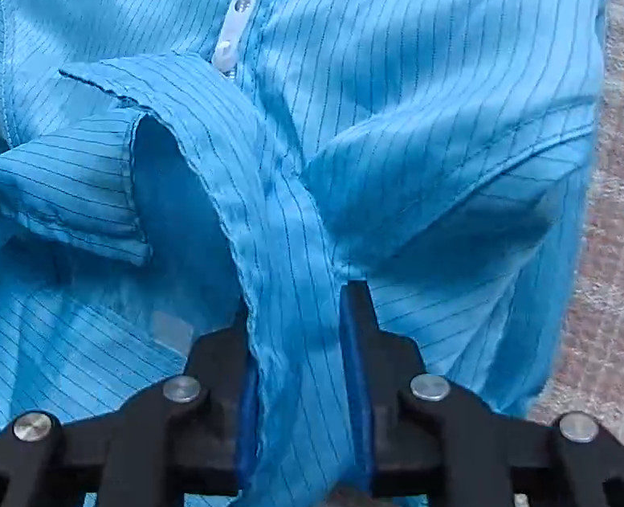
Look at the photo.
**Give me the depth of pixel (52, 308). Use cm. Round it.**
17

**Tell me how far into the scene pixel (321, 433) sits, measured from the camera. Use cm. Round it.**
12

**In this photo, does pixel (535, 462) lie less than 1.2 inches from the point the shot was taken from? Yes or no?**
No.

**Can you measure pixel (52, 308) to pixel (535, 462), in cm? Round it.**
16

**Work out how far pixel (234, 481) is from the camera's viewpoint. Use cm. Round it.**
7

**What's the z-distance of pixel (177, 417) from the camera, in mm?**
74

